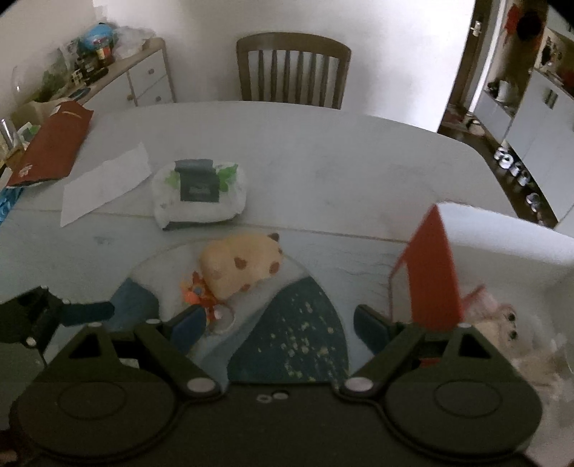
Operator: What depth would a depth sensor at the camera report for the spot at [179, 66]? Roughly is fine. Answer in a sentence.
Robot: The distance from the camera to the spot at [179, 66] is 94cm.
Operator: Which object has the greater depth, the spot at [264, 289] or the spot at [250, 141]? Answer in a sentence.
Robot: Between the spot at [264, 289] and the spot at [250, 141], the one lying at greater depth is the spot at [250, 141].
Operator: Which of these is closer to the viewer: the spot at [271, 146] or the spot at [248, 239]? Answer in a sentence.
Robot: Comparing the spot at [271, 146] and the spot at [248, 239], the smaller distance from the camera belongs to the spot at [248, 239].
